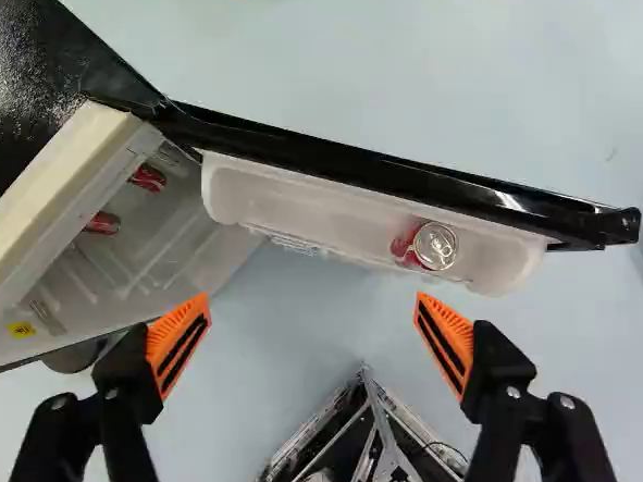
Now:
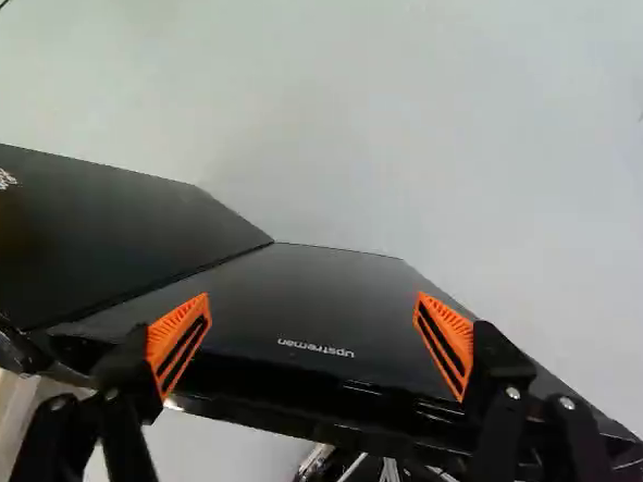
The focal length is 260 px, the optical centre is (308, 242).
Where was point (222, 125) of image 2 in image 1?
[255, 112]
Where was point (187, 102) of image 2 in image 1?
[228, 89]
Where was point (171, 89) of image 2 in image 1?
[216, 76]
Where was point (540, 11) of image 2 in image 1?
[527, 67]
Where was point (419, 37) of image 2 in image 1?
[431, 71]
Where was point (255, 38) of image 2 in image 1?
[297, 50]
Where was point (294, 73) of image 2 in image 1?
[325, 81]
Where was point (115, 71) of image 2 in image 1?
[169, 54]
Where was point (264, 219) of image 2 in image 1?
hidden
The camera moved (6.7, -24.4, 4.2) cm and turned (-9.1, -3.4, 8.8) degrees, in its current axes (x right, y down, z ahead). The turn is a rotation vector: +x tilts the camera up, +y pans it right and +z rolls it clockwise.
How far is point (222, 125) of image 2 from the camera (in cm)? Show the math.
Match in image 1: (255, 112)
Lens distortion: small
Corrected for the turn = (255, 112) rotated by (9.1, 3.4, -8.8) degrees = (242, 68)
Shift in y = 68 - 125 = -57 px
Pixels from centre = 68 - 242 = -174 px
Depth = (focal length * move down - pixels from centre * move ahead) / shift = (260 * (-24.4) - (-174) * 4.2) / (-57) = (-6344 - (-730.8)) / (-57) = -5613.2 / (-57) = 98.5 cm
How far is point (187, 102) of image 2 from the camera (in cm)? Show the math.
Match in image 1: (228, 89)
Lens distortion: small
Corrected for the turn = (228, 89) rotated by (9.1, 3.4, -8.8) degrees = (209, 46)
Shift in y = 46 - 102 = -56 px
Pixels from centre = 46 - 242 = -196 px
Depth = (focal length * move down - pixels from centre * move ahead) / shift = (260 * (-24.4) - (-196) * 4.2) / (-56) = (-6344 - (-823.2)) / (-56) = -5520.8 / (-56) = 98.6 cm
